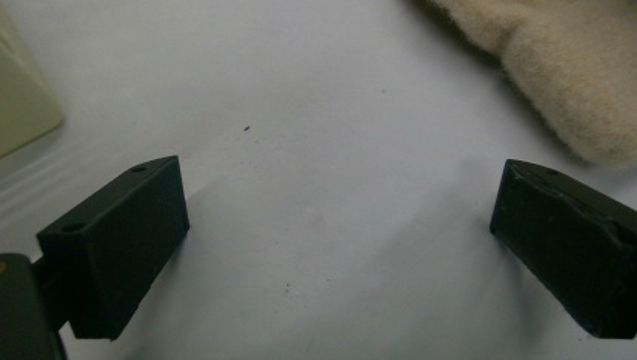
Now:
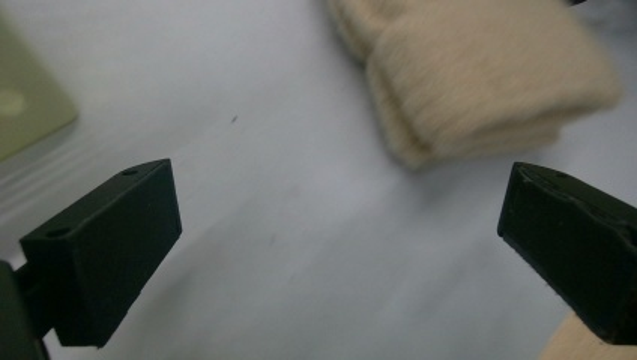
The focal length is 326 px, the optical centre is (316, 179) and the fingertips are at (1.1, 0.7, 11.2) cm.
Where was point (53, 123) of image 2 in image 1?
[34, 129]
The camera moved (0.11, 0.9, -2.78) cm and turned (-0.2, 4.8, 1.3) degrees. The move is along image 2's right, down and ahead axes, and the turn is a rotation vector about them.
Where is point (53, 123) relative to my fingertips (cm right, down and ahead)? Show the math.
In image 1: (34, 129)
Lens distortion: small
With the camera's turn undone = (34, 129) rotated by (0.2, -4.8, -1.3) degrees = (-19, 131)
Parallax in x = -19 − 53 = -72 px
Pixels from centre = -19 − 316 = -335 px
Depth = (focal length × move right − pixels from centre × move ahead) ÷ parallax = (326 × 0.11 − (-335) × (-2.78)) ÷ (-72) = (35.86 − 931.3) ÷ (-72) = -895.44 ÷ (-72) = 12.4 cm
Right of the camera = (x − centre x) × depth ÷ focal length = (53 − 316) × 12.4 ÷ 326 = -10.0 cm
Down from the camera = (y − centre y) × depth ÷ focal length = (123 − 179) × 12.4 ÷ 326 = -2.1 cm
Offset = (right, down, depth) − fingertips = (-10.0, -2.1, 12.4) − (1.1, 0.7, 11.2) = (-11.1, -2.8, 1.2) cm
Between the fingers? no
